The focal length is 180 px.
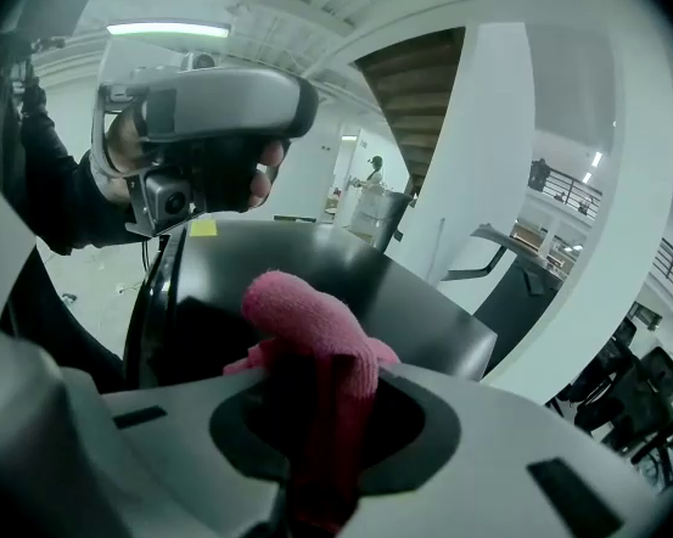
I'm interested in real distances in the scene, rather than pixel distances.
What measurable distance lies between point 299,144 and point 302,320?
11.879 ft

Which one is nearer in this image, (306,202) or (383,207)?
(383,207)

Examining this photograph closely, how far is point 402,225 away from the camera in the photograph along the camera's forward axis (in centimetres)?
194.9

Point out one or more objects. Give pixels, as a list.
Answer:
- pink cloth (309, 310)

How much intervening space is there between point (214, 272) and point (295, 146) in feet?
11.354

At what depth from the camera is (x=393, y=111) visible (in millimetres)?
1878

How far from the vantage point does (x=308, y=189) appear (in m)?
3.410

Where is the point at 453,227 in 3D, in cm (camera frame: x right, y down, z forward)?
(87.0, -31.2, 121.4)

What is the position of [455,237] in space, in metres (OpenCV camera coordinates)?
(0.937, -0.243, 1.284)

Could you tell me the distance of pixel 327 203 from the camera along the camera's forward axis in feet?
12.520

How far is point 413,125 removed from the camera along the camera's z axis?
182.7cm

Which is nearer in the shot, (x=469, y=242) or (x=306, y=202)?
(x=469, y=242)

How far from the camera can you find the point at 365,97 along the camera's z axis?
7.184 ft

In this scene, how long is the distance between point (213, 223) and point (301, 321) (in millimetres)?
335

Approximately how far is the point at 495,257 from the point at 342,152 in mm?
3397

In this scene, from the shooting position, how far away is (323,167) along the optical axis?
3.297 m

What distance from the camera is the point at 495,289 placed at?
2.896 feet

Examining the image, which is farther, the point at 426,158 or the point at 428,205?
the point at 426,158
